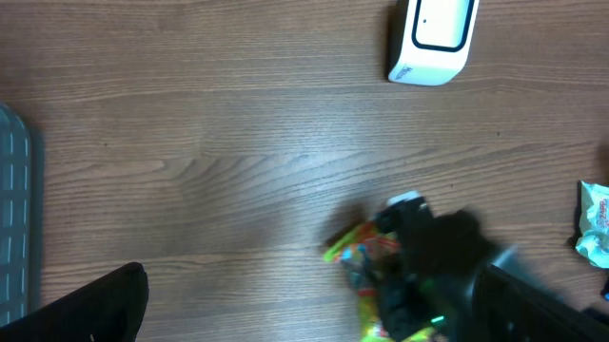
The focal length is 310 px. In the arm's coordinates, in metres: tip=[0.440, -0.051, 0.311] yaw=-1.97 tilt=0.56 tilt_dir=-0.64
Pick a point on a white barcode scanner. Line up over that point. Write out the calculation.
White barcode scanner: pixel (432, 23)
Spot straight below the gripper: (269, 216)
Offset right in the picture ≈ 0.190 m
Offset up in the picture ≈ 0.241 m
Picture right, in the arm's axes = (cos(yaw), sin(yaw)) = (cos(-1.97), sin(-1.97)) = (-0.389, -0.921)
Picture up, in the arm's axes = (-sin(yaw), cos(yaw)) = (0.921, -0.389)
Move = offset right × picture right + offset up × picture up = 0.190 × (-0.389, -0.921) + 0.241 × (0.921, -0.389) = (0.148, -0.269) m
Goal = tip + move = (0.440, -0.051) + (0.148, -0.269) = (0.588, -0.320) m
Distance to move = √(0.148² + (-0.269)²) = 0.307 m
Lined up before moving (within 0.02 m)? 0.307 ≥ 0.02, so no
